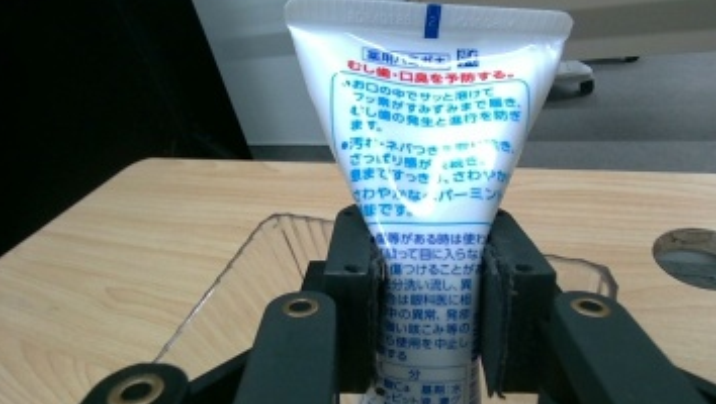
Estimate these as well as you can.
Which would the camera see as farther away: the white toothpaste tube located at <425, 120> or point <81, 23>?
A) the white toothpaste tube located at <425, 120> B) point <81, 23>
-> B
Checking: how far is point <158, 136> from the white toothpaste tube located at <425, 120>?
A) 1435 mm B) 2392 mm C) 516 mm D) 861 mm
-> A
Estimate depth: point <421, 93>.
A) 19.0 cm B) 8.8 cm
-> B
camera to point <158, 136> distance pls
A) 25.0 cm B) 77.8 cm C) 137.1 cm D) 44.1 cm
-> C
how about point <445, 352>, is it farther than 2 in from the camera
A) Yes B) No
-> A
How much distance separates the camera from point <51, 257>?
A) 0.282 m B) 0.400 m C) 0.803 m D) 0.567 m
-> B
